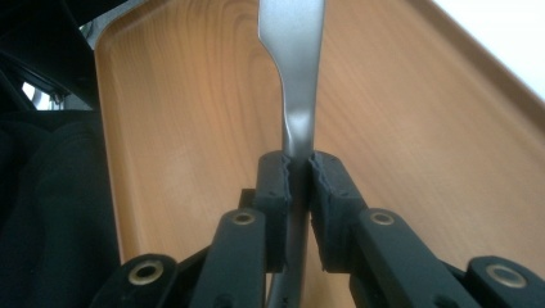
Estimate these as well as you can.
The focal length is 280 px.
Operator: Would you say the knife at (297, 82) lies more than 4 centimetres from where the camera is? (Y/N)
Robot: Y.
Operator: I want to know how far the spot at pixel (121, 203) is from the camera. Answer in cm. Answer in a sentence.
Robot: The distance from the camera to the spot at pixel (121, 203) is 20.8 centimetres.
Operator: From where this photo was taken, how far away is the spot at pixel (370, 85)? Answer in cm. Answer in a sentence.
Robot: The range from the camera to the spot at pixel (370, 85) is 19.3 centimetres.
